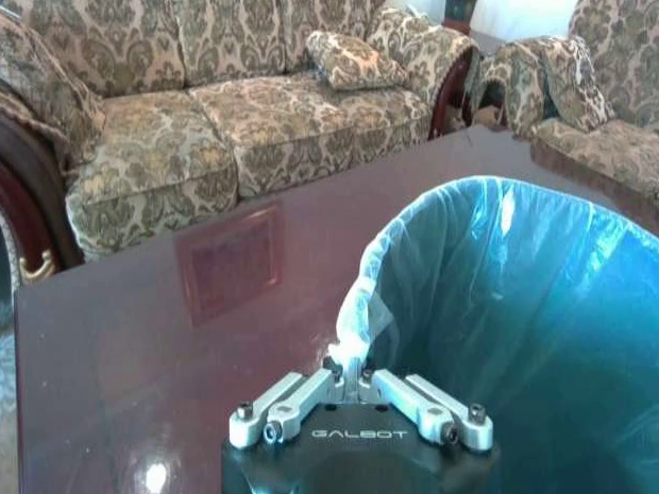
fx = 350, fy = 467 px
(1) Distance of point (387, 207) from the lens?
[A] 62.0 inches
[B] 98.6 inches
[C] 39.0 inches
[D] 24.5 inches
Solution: C
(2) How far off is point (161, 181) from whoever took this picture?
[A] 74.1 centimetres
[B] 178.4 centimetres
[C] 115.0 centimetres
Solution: C
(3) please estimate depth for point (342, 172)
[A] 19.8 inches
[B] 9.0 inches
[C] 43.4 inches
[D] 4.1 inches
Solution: C
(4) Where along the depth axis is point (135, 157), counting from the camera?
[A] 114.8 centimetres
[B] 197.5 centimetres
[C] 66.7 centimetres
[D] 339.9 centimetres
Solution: A
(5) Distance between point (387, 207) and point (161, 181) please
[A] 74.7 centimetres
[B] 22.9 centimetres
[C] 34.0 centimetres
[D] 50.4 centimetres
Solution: A
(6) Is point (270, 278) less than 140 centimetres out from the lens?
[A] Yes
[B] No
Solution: A
